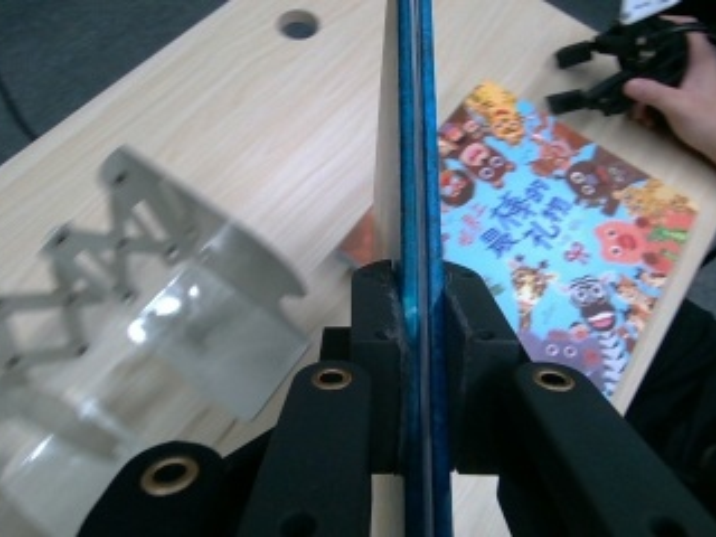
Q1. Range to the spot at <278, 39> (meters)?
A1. 0.561

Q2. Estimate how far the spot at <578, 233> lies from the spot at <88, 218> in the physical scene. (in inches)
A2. 18.1

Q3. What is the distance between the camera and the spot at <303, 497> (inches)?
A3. 2.0

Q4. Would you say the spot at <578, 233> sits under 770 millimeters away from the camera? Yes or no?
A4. Yes.

